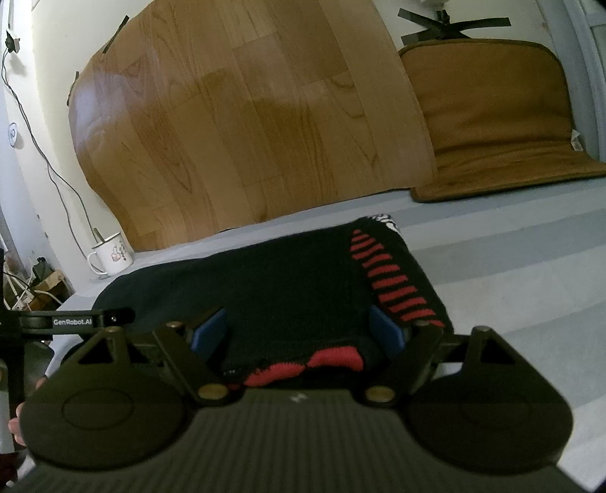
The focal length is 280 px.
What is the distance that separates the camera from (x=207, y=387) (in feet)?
0.20

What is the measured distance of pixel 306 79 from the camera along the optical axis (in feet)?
1.19

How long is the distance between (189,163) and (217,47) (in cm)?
21.2

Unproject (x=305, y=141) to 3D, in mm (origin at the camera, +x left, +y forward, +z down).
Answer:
(-1, 408, -171)

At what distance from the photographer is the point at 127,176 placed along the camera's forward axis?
1.611 feet

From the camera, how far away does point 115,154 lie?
470 millimetres

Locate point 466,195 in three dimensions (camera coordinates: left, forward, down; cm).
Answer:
(-18.6, 28.5, -6.8)

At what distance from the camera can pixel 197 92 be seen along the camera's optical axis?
0.39 meters

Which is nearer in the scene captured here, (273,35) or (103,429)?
(103,429)

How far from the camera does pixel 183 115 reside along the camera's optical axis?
416 millimetres

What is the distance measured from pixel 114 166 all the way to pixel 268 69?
0.38 metres

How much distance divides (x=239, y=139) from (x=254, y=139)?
0.03 metres

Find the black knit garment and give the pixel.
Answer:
(287,288)

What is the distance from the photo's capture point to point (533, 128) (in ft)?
1.09

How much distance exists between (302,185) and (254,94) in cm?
16.8

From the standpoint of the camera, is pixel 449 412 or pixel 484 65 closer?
pixel 449 412

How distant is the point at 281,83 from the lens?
1.214 feet
